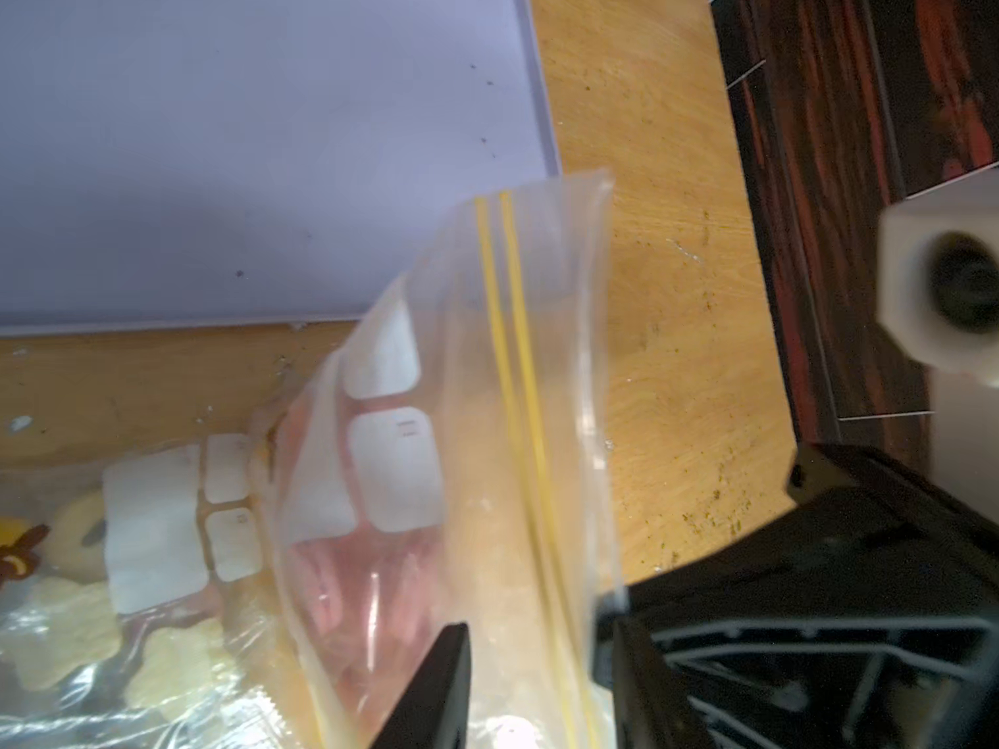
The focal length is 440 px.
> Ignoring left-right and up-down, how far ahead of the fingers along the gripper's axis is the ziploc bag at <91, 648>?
around 0.031 m
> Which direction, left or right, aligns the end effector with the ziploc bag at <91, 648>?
left
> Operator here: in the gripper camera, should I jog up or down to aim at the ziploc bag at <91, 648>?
down
